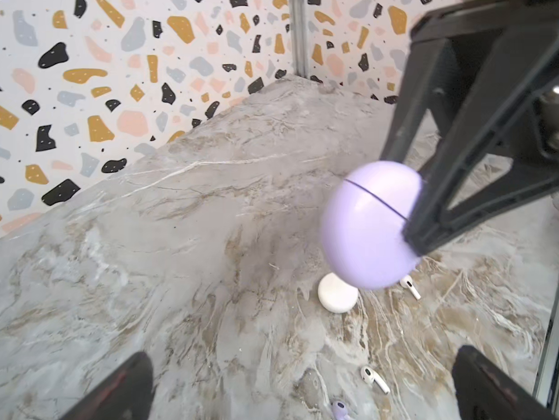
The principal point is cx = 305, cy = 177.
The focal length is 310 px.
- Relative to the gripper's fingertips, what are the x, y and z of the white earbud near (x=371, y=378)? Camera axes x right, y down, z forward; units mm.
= 75, 127, 224
